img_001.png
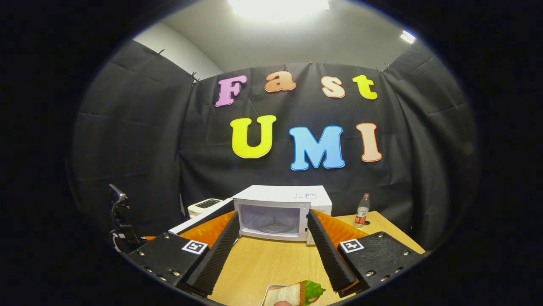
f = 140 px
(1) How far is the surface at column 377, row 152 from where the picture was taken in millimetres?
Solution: About 729 millimeters from the camera.
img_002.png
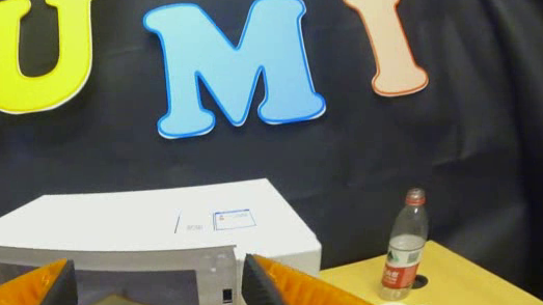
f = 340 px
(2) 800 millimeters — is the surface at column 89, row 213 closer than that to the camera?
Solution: yes
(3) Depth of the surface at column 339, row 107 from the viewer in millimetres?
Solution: Close to 688 millimeters.
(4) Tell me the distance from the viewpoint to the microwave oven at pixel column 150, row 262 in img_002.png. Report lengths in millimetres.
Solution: About 275 millimeters.
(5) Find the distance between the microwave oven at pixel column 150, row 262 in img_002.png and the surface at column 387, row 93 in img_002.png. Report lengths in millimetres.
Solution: It comes to 631 millimeters.
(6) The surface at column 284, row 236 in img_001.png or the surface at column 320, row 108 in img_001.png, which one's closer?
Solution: Going with the surface at column 284, row 236 in img_001.png.
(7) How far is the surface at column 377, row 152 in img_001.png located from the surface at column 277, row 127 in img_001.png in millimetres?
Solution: Somewhere around 722 millimeters.
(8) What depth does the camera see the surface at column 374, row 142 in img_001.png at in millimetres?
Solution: The depth is 740 millimeters.
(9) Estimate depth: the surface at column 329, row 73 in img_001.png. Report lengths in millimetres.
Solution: It's 845 millimeters away.
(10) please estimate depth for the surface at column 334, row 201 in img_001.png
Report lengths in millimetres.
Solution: Approximately 752 millimeters.
